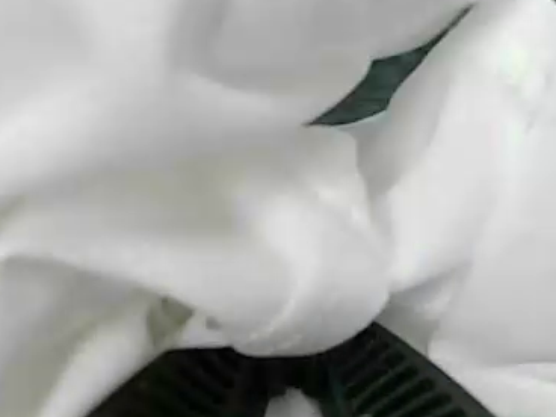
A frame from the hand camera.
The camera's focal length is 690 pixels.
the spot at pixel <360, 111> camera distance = 15.2 centimeters
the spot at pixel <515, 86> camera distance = 14.0 centimeters
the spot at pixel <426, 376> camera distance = 11.3 centimeters
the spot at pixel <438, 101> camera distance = 14.1 centimeters
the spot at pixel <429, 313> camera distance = 13.9 centimeters
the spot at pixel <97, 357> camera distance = 14.0 centimeters
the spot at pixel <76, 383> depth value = 13.9 centimeters
